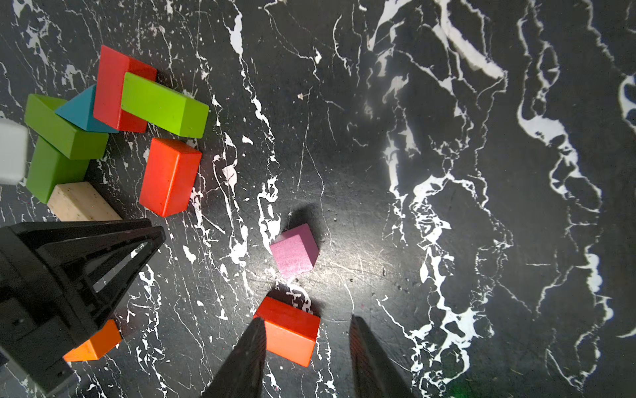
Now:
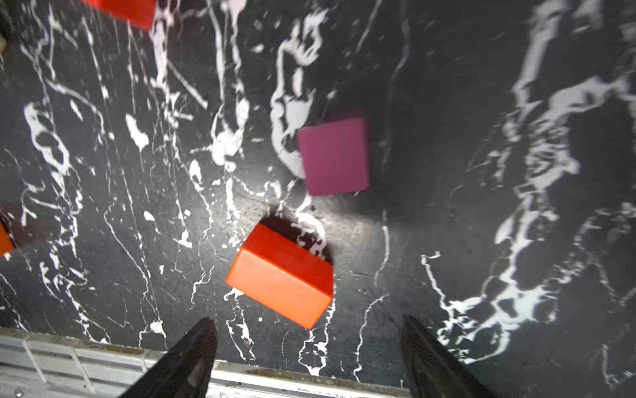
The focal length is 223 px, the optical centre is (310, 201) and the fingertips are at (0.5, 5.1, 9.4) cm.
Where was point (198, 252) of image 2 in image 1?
[232, 322]
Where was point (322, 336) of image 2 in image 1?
[328, 375]
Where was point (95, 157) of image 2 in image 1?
[168, 272]
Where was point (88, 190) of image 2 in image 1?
[164, 292]
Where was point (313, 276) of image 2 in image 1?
[303, 328]
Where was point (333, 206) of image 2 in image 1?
[308, 277]
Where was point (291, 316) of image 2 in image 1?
[296, 360]
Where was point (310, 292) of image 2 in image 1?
[301, 340]
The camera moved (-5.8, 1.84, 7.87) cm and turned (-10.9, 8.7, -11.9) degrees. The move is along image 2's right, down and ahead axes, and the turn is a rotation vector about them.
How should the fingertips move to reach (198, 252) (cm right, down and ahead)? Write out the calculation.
In image 1: (232, 322)
Lens distortion: small, but non-square pixels can throw off triangulation
Depth: about 16.6 cm
Right of the camera: about -8.3 cm
Down from the camera: about 3.5 cm
Offset = (right, down, depth) - fingertips = (-8.3, 3.5, 16.6) - (0.5, 5.1, 9.4) = (-8.8, -1.6, 7.2) cm
Would the fingertips close on that exact spot? no
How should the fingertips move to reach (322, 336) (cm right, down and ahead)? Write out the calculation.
In image 1: (328, 375)
Lens distortion: small
Corrected for the turn = (328, 375) rotated by (10.9, -8.7, 11.9) degrees = (266, 313)
Parallax in x = 266 - 322 = -56 px
Pixels from centre = 266 - 310 = -44 px
Depth = (focal length * move right - pixels from centre * move ahead) / parallax = (223 * (-5.8) - (-44) * 7.87) / (-56) = (-1293.4 - (-346.28)) / (-56) = -947.12 / (-56) = 16.9 cm
Right of the camera: about 0.9 cm
Down from the camera: about 9.5 cm
Offset = (right, down, depth) - fingertips = (0.9, 9.5, 16.9) - (0.5, 5.1, 9.4) = (0.4, 4.4, 7.5) cm
Would the fingertips close on that exact spot? no
